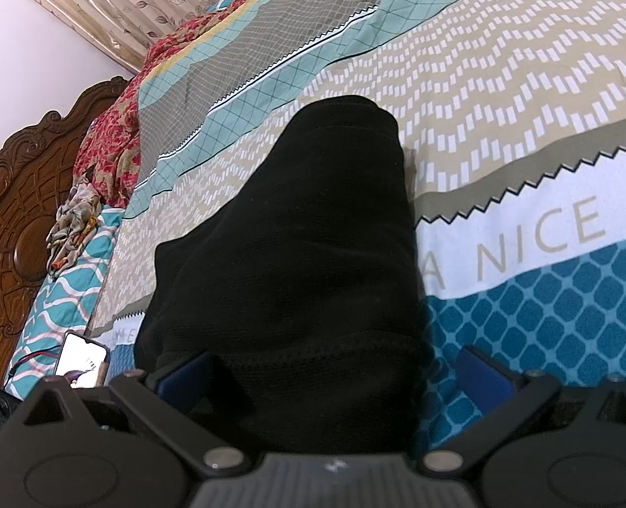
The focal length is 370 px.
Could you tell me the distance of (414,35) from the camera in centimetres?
30.5

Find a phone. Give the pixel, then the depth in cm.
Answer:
[82,357], 46.2 cm

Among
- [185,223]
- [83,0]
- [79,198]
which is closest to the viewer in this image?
[185,223]

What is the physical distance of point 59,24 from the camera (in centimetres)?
101.9

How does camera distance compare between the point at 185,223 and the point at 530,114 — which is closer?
the point at 530,114

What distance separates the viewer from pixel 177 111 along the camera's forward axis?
690mm

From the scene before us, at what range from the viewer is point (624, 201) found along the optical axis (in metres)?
0.10

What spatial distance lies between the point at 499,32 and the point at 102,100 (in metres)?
1.35

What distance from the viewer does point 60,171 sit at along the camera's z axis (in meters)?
0.96

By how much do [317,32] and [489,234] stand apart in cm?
40.8

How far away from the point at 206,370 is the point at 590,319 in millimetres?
125

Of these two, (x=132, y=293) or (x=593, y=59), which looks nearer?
(x=593, y=59)

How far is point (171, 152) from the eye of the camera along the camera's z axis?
0.65 meters

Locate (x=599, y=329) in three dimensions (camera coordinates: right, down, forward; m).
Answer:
(0.089, 0.024, 0.087)

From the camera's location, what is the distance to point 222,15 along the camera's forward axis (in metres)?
0.89

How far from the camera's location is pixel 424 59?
26.4cm

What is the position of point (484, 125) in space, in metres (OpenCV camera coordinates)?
(0.090, -0.069, 0.171)

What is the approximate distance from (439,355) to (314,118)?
0.415 feet
